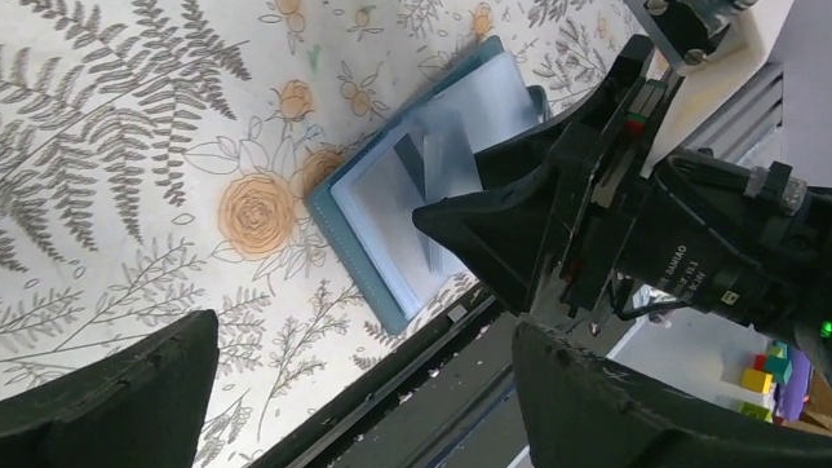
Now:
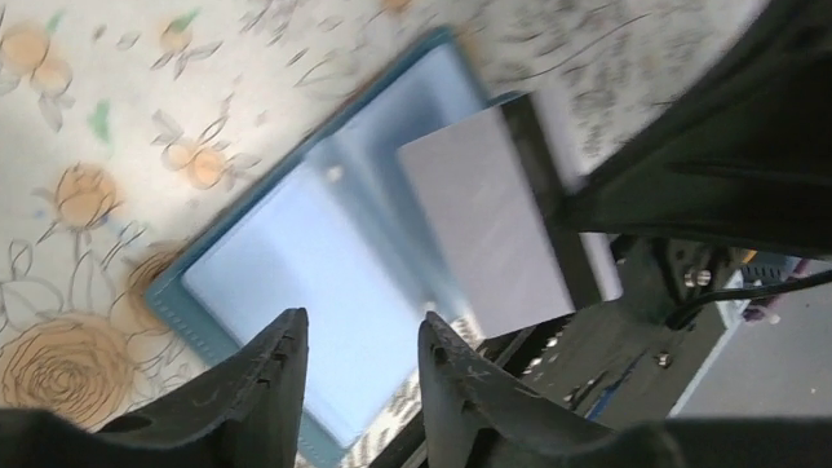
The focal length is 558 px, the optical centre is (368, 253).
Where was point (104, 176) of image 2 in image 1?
[308, 91]
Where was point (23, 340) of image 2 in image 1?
[243, 181]
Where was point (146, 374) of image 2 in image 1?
[300, 227]
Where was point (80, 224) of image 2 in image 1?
[289, 116]
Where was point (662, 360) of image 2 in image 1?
[593, 327]
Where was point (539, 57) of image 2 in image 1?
[552, 89]
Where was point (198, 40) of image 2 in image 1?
[373, 22]
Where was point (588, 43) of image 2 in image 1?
[581, 89]
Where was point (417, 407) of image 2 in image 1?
[441, 309]
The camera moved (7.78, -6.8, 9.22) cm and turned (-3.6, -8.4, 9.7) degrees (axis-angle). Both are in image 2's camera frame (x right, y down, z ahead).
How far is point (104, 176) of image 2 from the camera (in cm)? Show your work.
Match in image 1: (308, 91)
Lens distortion: small
Corrected for the turn = (308, 91) rotated by (3.6, 8.4, -9.7) degrees = (360, 60)
Disparity in x = 360 - 104 = 256 px
Pixels from centre = 360 - 368 = -8 px
Depth = (focal length × move right - pixels from centre × move ahead) / disparity = (558 × 7.78 - (-8) × 9.22) / 256 = (4341.24 - (-73.76)) / 256 = 4415 / 256 = 17.2 cm
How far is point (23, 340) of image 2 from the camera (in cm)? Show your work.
Match in image 1: (243, 181)
Lens distortion: small
Corrected for the turn = (243, 181) rotated by (3.6, 8.4, -9.7) degrees = (313, 162)
Disparity in x = 313 - 23 = 290 px
Pixels from centre = 313 - 368 = -55 px
Depth = (focal length × move right - pixels from centre × move ahead) / disparity = (558 × 7.78 - (-55) × 9.22) / 290 = (4341.24 - (-507.1)) / 290 = 4848.34 / 290 = 16.7 cm
